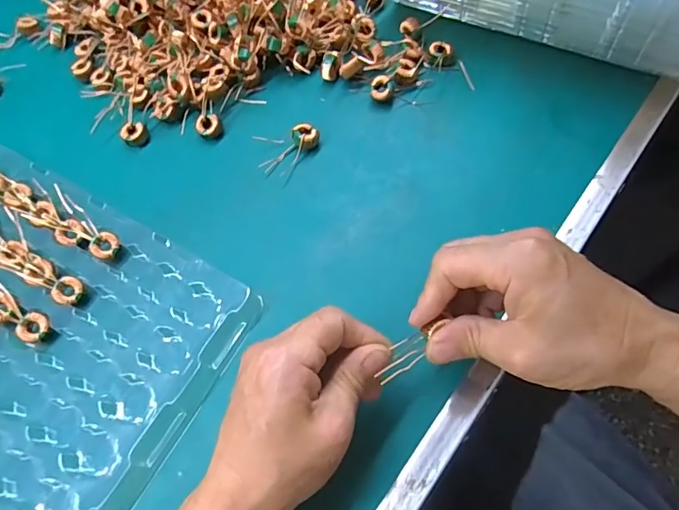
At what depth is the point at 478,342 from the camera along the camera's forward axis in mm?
261

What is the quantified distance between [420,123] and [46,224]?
0.313 meters

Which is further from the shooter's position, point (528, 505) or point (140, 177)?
point (140, 177)

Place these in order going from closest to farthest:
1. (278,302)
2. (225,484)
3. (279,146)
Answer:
(225,484)
(278,302)
(279,146)

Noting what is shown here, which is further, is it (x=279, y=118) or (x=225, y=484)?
(x=279, y=118)

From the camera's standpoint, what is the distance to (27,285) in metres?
0.357

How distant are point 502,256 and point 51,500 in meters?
0.305

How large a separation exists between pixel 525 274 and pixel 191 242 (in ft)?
0.810

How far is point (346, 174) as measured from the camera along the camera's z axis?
1.295 ft

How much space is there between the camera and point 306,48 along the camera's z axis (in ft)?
1.403

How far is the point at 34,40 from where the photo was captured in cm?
48.7

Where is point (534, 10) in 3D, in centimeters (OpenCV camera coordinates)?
(15.1, -18.9, 37.4)

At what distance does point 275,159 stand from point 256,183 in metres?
0.026

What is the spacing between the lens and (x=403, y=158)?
39.7 cm

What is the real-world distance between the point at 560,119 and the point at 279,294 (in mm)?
267

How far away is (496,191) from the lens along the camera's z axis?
14.66 inches

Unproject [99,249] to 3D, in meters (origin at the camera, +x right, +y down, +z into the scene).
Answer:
(-0.181, -0.004, 0.365)

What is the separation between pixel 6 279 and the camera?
1.191ft

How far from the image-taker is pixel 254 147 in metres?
0.407

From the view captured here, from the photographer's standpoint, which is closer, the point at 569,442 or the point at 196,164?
the point at 569,442

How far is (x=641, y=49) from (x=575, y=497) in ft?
1.085

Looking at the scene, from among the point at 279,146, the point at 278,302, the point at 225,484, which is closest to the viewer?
the point at 225,484

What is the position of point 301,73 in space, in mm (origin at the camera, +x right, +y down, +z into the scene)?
(-34, -163, 434)
